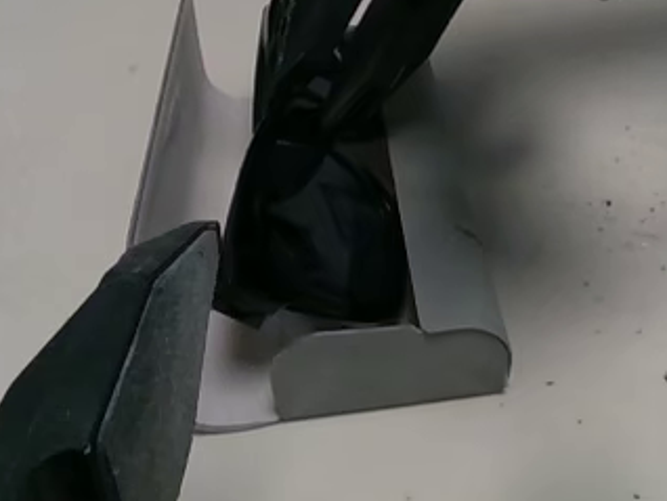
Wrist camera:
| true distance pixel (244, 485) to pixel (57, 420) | 11.7 cm |
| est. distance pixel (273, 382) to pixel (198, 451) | 2.4 cm |
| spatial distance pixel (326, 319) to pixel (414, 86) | 9.4 cm |
